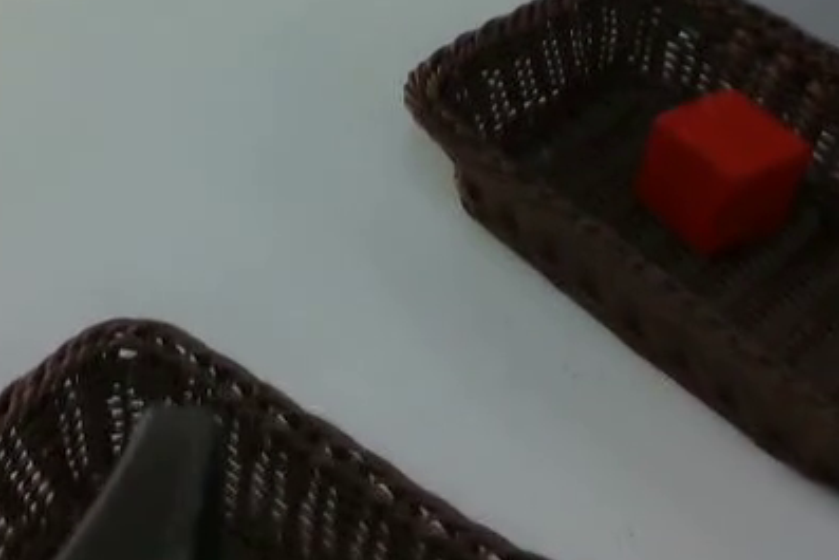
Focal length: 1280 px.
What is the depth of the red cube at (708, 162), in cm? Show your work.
Actual size ≈ 7.9 cm
Edge pixels: (654, 122), (785, 221)
Size in pixels = √((785 − 654)² + (221 − 122)²) = 164 px
Distance = focal length × actual size / size in pixels = 1280 × 7.9 / 164 = 61.7 cm
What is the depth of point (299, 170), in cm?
67.2
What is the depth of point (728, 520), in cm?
51.9
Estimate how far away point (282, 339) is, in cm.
58.9
